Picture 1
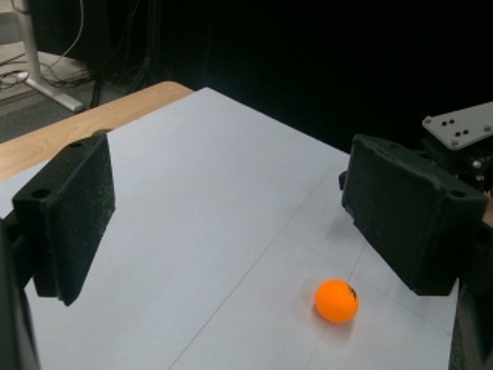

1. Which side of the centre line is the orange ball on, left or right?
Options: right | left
right
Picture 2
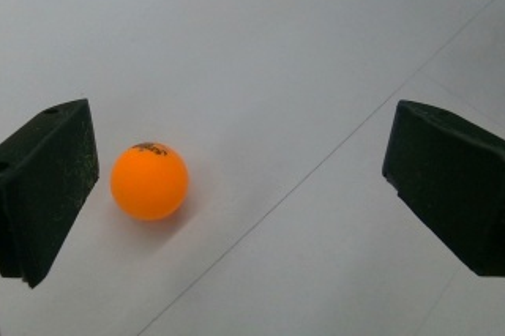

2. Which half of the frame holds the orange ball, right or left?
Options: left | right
left
